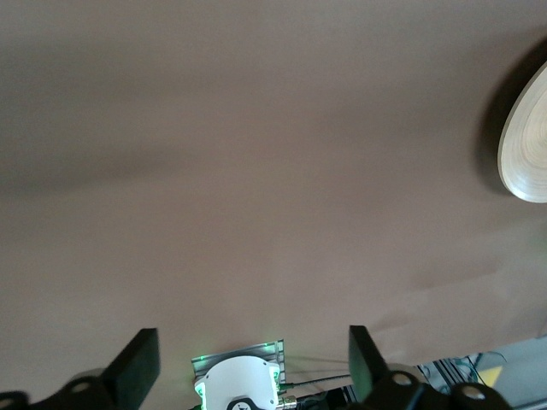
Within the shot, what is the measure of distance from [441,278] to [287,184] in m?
0.444

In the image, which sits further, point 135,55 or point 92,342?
point 92,342

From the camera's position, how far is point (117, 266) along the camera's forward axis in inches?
20.38

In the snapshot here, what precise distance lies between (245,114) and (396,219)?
1.093 ft

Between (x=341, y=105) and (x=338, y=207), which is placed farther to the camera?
(x=338, y=207)

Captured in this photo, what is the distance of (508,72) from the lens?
486mm

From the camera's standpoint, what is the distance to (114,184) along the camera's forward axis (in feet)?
1.463

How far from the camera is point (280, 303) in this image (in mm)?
645

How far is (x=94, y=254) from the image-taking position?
0.496 metres

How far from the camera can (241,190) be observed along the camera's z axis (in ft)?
1.618

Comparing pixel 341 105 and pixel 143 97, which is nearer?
pixel 143 97

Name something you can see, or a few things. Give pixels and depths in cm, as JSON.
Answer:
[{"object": "plate", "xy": [526, 145], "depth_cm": 53.8}]

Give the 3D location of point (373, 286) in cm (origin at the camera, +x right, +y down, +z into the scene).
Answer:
(20.1, 16.0, 67.9)

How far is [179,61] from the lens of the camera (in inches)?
15.12

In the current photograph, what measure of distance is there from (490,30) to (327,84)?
23.5cm

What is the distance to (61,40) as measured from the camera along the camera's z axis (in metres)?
0.350

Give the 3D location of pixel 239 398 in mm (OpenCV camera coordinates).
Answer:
(-71, 369, 639)

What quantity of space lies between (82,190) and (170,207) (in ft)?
0.379
